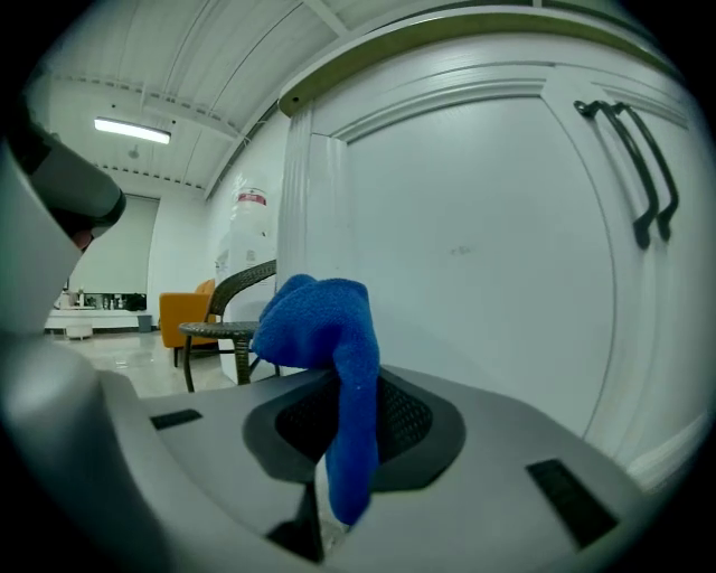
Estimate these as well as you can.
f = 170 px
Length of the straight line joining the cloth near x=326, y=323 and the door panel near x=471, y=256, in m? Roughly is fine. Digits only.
0.09
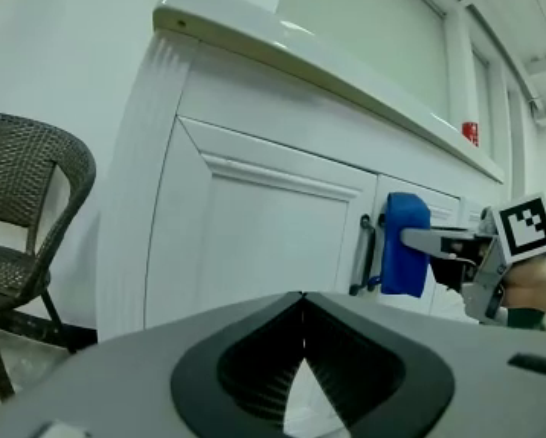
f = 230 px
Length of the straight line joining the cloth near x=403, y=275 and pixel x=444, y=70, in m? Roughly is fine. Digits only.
2.09
